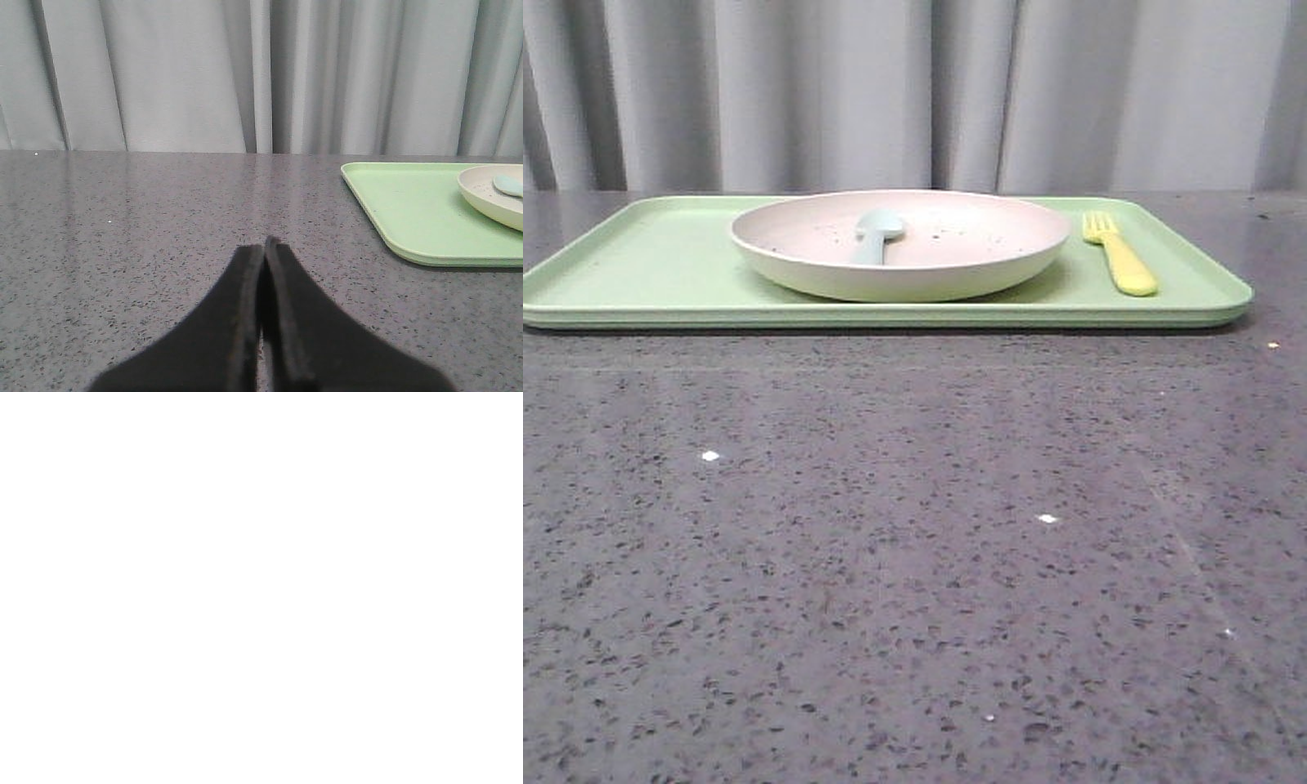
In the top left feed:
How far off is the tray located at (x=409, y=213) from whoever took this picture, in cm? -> 42.6 centimetres.
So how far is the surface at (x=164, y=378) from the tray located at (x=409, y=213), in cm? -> 40.5 centimetres.
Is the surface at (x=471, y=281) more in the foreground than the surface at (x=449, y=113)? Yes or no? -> Yes.
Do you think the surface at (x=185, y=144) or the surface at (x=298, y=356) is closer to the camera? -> The surface at (x=298, y=356).
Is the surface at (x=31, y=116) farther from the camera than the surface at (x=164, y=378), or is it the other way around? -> The surface at (x=31, y=116).
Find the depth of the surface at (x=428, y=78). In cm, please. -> 63.8 centimetres.
